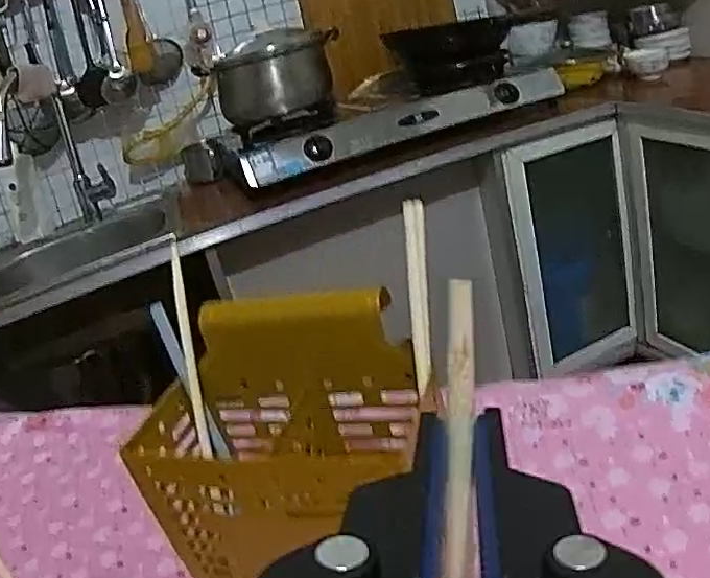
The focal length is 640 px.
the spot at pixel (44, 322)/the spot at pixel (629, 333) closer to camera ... The spot at pixel (44, 322).
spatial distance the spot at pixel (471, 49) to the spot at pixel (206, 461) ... 126 centimetres.
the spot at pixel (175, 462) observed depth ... 29 centimetres.
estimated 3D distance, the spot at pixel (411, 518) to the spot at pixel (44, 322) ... 120 centimetres.
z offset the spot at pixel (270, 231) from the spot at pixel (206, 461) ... 90 centimetres.
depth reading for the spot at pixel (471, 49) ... 134 centimetres.
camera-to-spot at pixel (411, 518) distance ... 8 centimetres.
